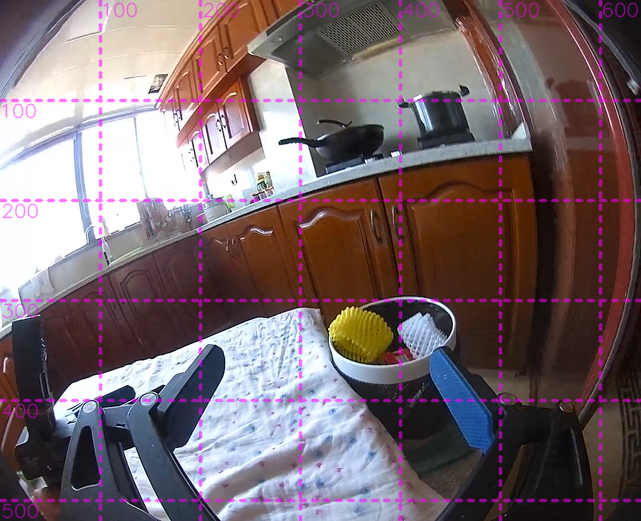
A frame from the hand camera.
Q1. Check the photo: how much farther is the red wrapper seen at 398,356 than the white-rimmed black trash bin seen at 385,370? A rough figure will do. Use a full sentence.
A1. The red wrapper seen at 398,356 is farther from the camera than the white-rimmed black trash bin seen at 385,370 by 61 mm.

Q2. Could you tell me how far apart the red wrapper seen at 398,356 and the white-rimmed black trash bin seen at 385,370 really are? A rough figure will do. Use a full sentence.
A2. distance from the red wrapper seen at 398,356 to the white-rimmed black trash bin seen at 385,370 is roughly 70 mm

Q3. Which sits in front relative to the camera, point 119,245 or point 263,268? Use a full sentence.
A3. Comparing point 119,245 with point 263,268, the nearer to the camera is point 263,268.

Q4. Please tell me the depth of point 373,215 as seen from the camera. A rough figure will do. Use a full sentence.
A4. Along the camera's viewing axis, point 373,215 is 742 mm out.

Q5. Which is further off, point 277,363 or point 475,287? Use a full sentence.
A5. From the camera's viewpoint, the farther of point 277,363 and point 475,287 is point 475,287.

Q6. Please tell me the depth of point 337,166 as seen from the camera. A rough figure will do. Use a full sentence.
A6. The range from the camera to point 337,166 is 947 mm.

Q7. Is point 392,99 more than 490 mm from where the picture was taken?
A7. yes

